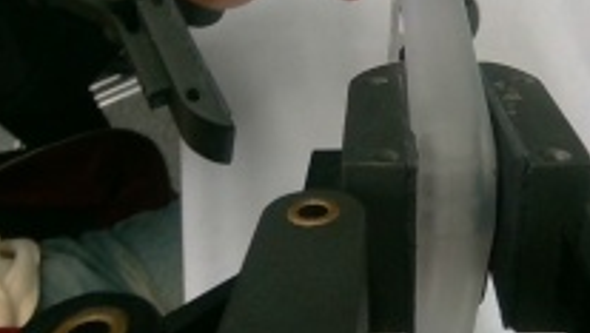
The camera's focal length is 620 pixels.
Operator: Estimate the distance from the camera to the spot at pixel [98, 237]. Report lengths in centimetres.
Robot: 43.1 cm
Operator: Estimate the distance from the camera to the spot at pixel [346, 300]. Report lengths in centimetres.
Robot: 6.2 cm
Operator: Estimate the distance from the camera to the spot at pixel [525, 86]. Report lengths in centimetres.
Robot: 9.7 cm
Operator: Estimate the distance from the camera to the spot at pixel [295, 15]. Report lengths in centimetres.
Robot: 37.7 cm
Operator: Estimate the distance from the camera to the spot at pixel [446, 209]. Report lengths in centimetres.
Robot: 8.4 cm
Operator: Estimate the distance from the camera to the spot at pixel [309, 123]. Report lengths in centimetres.
Robot: 32.9 cm
Operator: Find the distance between the spot at pixel [360, 163] and the camera. Report lengths in centimetres.
Robot: 7.9 cm
Operator: Can you measure the spot at pixel [346, 300] to the spot at pixel [309, 123]? Report lengths in centimetres.
Robot: 26.9 cm
